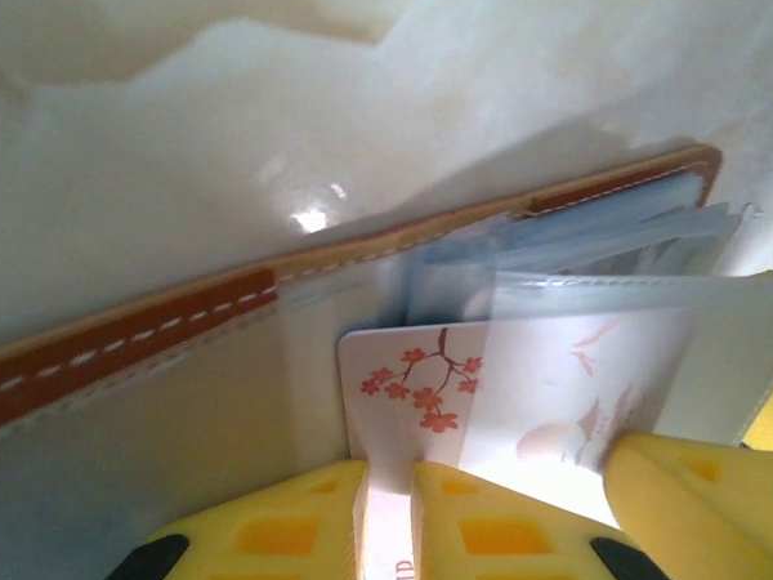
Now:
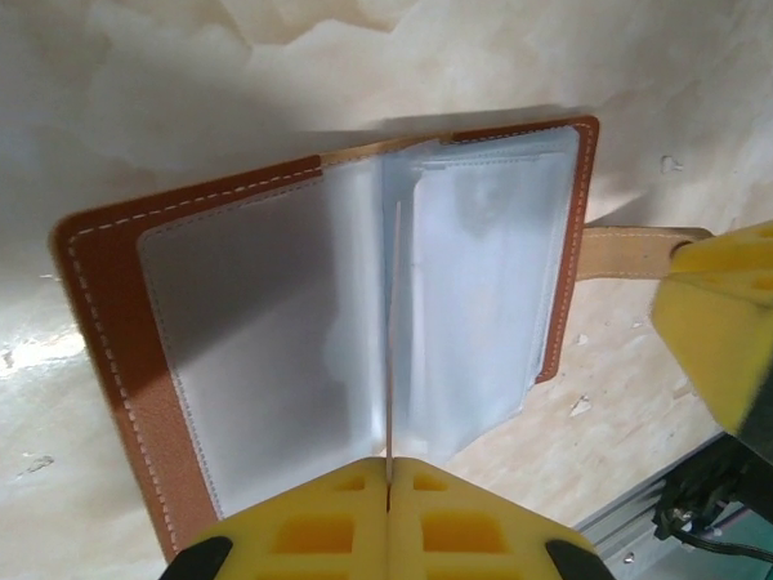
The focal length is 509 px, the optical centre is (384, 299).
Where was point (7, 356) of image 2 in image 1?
out of view
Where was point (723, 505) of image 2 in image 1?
hidden
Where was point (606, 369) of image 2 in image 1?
hidden
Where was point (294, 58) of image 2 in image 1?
[159, 109]
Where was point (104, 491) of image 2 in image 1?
out of view
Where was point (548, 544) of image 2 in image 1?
on the gripper
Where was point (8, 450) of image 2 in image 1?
out of view
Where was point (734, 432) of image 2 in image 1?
moved
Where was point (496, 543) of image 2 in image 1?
on the gripper
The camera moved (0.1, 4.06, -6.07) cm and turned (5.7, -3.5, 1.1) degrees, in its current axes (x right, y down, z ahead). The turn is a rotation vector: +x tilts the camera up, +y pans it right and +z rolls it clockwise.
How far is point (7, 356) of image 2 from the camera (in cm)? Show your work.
Same point in image 1: out of view, so can't triangulate
Depth ≈ 10.8 cm
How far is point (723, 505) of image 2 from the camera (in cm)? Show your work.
Same point in image 1: hidden, so can't triangulate
Depth ≈ 41.0 cm
